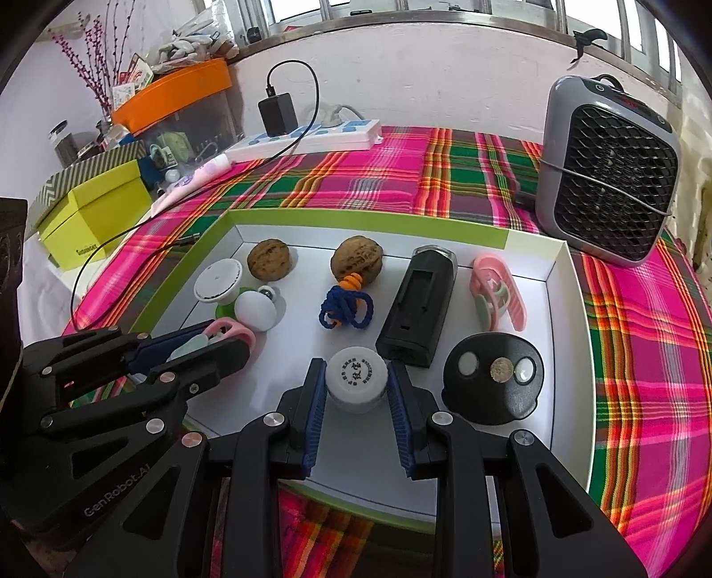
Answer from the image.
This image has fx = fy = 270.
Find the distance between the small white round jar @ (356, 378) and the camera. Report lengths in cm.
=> About 10.8 centimeters.
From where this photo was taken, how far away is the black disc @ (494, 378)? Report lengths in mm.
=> About 97 millimeters.
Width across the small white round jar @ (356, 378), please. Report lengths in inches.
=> About 1.0 inches.
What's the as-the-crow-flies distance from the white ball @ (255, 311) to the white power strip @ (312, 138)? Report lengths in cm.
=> About 28.7 centimeters.
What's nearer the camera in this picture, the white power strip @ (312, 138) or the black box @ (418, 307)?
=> The black box.
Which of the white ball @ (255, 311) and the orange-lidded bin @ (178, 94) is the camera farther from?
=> The orange-lidded bin.
